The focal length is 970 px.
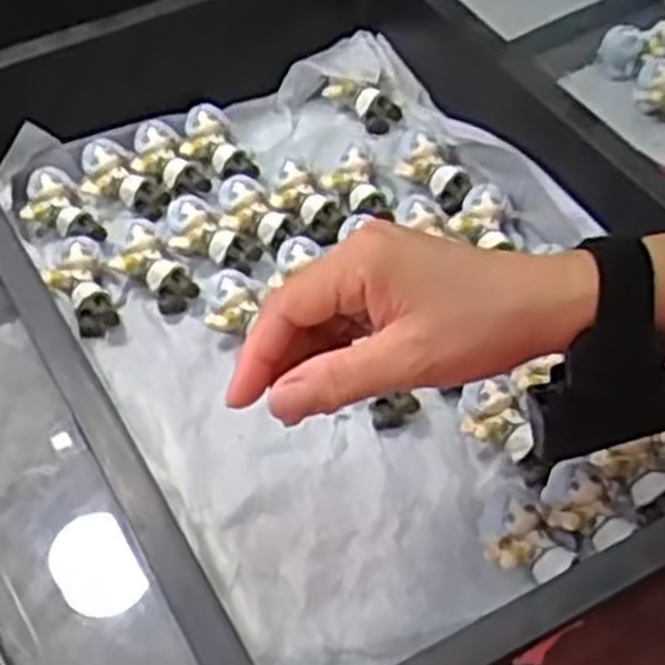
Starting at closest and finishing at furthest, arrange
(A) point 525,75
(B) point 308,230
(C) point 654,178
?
(C) point 654,178 < (A) point 525,75 < (B) point 308,230

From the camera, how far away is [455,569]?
1.465 feet

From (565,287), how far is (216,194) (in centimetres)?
29.7

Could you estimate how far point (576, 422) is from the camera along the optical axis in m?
0.410

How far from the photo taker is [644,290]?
39.8cm

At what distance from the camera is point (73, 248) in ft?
1.833

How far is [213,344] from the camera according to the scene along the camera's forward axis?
1.783ft

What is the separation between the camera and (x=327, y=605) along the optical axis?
434 mm

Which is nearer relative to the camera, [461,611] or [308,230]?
[461,611]

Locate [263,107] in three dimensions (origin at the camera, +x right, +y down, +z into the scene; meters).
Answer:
(-0.045, -0.146, 0.652)

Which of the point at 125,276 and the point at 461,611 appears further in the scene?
the point at 125,276

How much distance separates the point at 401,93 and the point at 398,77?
0.011 meters

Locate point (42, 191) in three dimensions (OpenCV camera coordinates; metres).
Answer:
(-0.175, -0.084, 0.595)

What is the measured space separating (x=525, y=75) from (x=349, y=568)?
27.9 centimetres

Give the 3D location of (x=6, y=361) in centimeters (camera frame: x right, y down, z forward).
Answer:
(-18.6, 1.7, 55.3)

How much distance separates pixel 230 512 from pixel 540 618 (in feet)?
0.612

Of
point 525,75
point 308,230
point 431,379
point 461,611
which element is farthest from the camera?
point 308,230

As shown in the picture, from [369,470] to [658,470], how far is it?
0.138m

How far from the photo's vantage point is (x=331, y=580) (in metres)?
0.443

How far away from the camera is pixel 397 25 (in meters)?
0.621

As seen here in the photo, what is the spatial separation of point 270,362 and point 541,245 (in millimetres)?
222

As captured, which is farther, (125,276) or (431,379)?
(125,276)

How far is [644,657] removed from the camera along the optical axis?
42.1 cm
